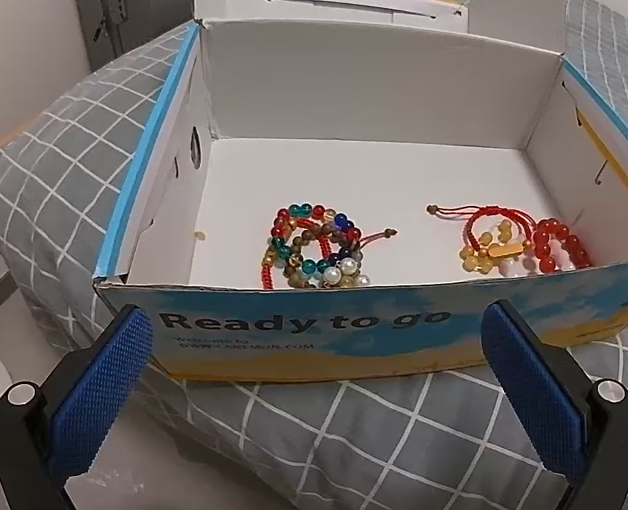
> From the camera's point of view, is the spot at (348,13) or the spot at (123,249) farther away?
the spot at (348,13)
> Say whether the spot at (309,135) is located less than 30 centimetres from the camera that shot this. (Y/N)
N
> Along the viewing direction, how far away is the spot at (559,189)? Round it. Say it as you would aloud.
thirty-four centimetres
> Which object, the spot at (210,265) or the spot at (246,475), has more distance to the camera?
the spot at (246,475)
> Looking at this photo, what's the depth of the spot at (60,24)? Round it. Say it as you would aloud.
sixty-four centimetres
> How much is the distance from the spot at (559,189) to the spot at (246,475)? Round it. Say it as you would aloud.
sixty-nine centimetres
